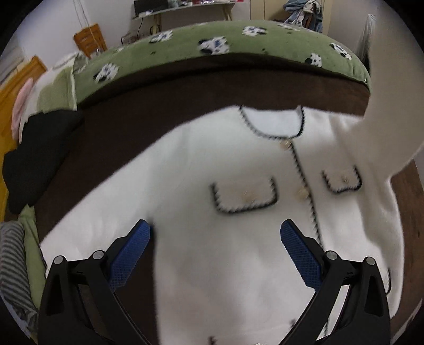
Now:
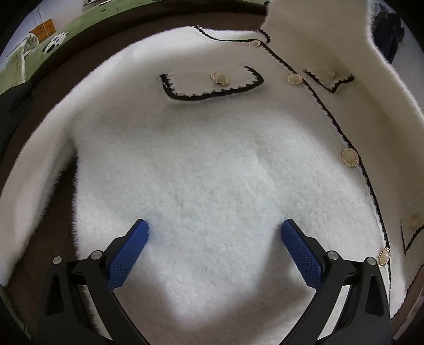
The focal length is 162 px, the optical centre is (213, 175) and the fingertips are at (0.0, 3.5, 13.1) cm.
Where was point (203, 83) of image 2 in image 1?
[238, 198]
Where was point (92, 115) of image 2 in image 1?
[167, 212]
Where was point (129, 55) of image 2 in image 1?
[185, 140]
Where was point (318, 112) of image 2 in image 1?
[308, 228]
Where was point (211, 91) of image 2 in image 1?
[243, 207]
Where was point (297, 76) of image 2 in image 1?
[305, 192]
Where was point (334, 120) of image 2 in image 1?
[319, 236]
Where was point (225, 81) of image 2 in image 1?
[252, 200]
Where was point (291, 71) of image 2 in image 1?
[303, 183]
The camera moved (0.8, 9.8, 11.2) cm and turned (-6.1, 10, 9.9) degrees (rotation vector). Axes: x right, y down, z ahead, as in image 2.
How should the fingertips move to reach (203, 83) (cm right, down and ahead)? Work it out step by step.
In image 1: (238, 198)
Lens distortion: too large to triangulate
Estimated depth ≈ 14.2 cm
Right of the camera ≈ -1.0 cm
Down from the camera ≈ -9.1 cm
Offset = (right, down, depth) − fingertips = (-1.0, -9.1, 14.2) − (0.0, 3.5, 13.1) = (-1.0, -12.6, 1.1) cm
Between the fingers? no
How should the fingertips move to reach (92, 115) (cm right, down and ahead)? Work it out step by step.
In image 1: (167, 212)
Lens distortion: too large to triangulate
Estimated depth ≈ 12.4 cm
Right of the camera ≈ -12.5 cm
Down from the camera ≈ -6.2 cm
Offset = (right, down, depth) − fingertips = (-12.5, -6.2, 12.4) − (0.0, 3.5, 13.1) = (-12.5, -9.7, -0.7) cm
Between the fingers? no
